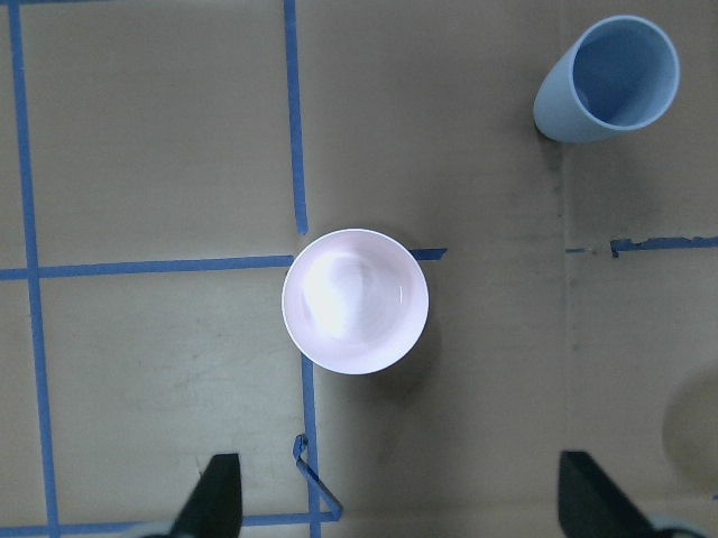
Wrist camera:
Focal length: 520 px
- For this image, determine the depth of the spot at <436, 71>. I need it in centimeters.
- Its depth is about 45.5 cm.
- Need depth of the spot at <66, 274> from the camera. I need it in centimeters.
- About 46.0 cm from the camera.
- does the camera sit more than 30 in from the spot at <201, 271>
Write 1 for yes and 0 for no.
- 0
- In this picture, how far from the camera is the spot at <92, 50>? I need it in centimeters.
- Somewhere near 44.9 cm.
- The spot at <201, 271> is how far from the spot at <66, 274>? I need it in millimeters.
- ~119 mm
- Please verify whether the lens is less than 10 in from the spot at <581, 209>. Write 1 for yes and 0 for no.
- 0
